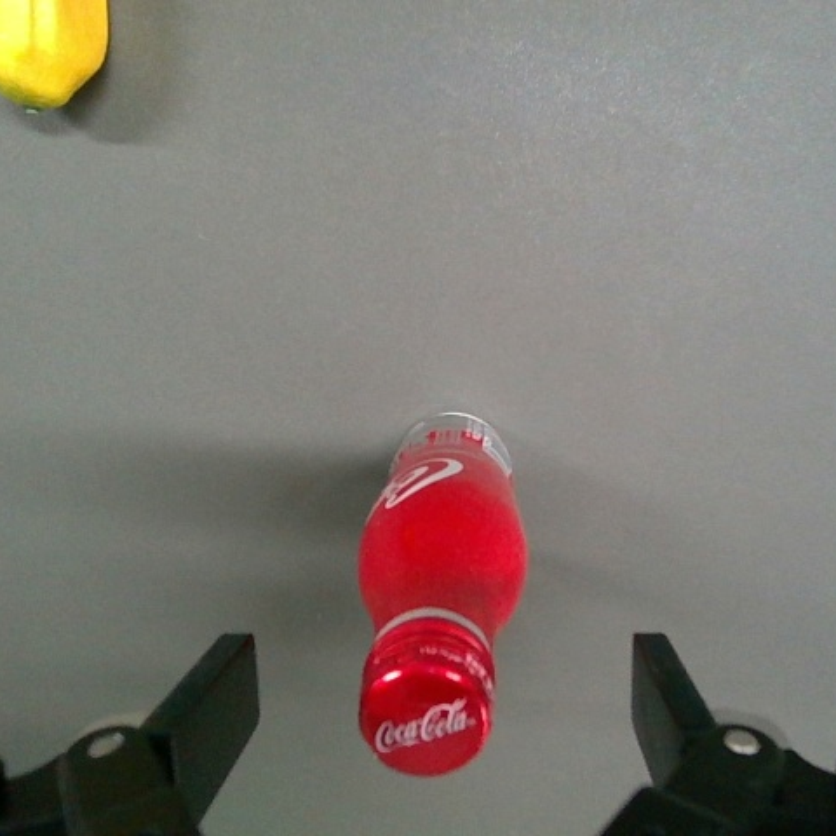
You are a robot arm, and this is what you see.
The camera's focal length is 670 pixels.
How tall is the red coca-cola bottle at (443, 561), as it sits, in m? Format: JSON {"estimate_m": 0.187}
